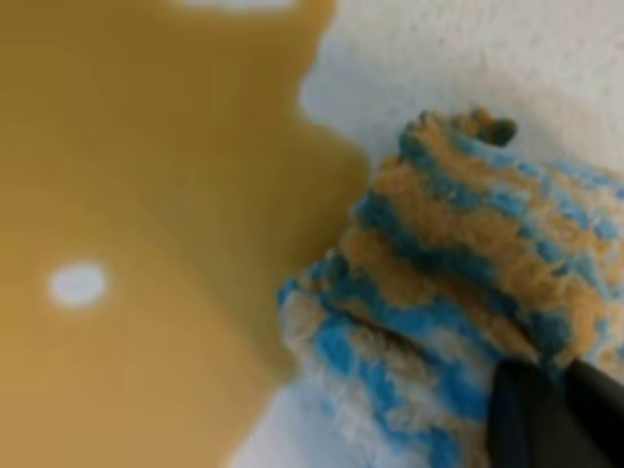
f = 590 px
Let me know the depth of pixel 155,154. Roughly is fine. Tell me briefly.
Depth: 0.16 metres.
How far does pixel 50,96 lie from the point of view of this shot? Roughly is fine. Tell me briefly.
It's about 0.16 metres away.
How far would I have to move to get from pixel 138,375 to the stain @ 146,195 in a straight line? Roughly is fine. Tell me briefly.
0.05 metres
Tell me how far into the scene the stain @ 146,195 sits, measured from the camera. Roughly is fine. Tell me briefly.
The camera is 0.16 metres from the stain @ 146,195.
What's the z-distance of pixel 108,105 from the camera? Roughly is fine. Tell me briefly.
The camera is 0.16 metres from pixel 108,105.
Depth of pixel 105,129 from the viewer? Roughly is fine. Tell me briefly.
0.16 metres or so.
